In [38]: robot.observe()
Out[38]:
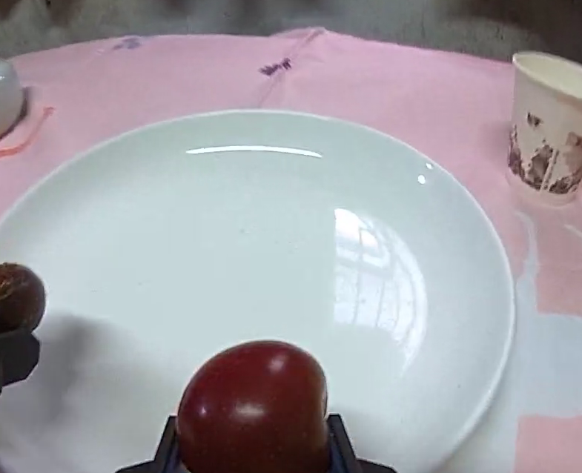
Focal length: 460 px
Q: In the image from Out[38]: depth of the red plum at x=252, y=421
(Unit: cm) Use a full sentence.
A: The depth of the red plum at x=252, y=421 is 8.8 cm.
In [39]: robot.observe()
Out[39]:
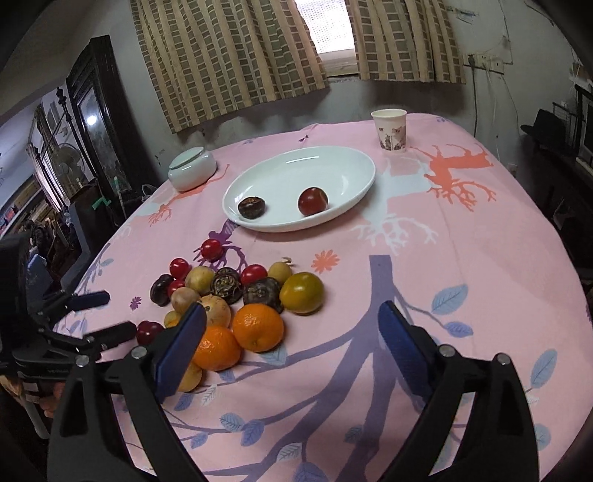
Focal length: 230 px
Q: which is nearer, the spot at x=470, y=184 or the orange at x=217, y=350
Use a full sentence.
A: Of the orange at x=217, y=350 and the spot at x=470, y=184, the one nearer the lens is the orange at x=217, y=350.
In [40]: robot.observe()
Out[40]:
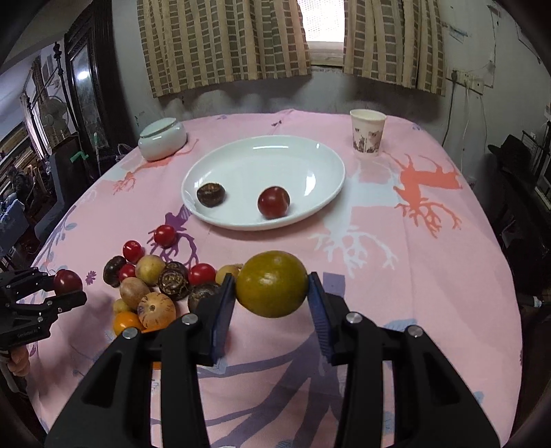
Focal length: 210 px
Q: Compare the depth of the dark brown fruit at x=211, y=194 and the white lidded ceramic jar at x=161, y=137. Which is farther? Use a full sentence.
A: As for the dark brown fruit at x=211, y=194 and the white lidded ceramic jar at x=161, y=137, the farther away is the white lidded ceramic jar.
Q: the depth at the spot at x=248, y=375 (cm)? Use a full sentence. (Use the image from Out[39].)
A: The distance from the camera to the spot at x=248, y=375 is 17.8 cm.
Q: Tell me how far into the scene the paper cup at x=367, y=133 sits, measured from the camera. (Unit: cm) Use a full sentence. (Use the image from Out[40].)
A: The z-distance from the camera to the paper cup at x=367, y=133 is 33.4 cm.
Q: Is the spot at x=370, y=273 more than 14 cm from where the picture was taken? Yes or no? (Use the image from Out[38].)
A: yes
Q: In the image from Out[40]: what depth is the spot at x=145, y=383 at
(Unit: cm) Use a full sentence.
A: Judging by eye, the spot at x=145, y=383 is 4.9 cm from the camera.
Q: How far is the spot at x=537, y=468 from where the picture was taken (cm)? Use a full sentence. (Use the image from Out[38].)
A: The spot at x=537, y=468 is at a depth of 14.3 cm.
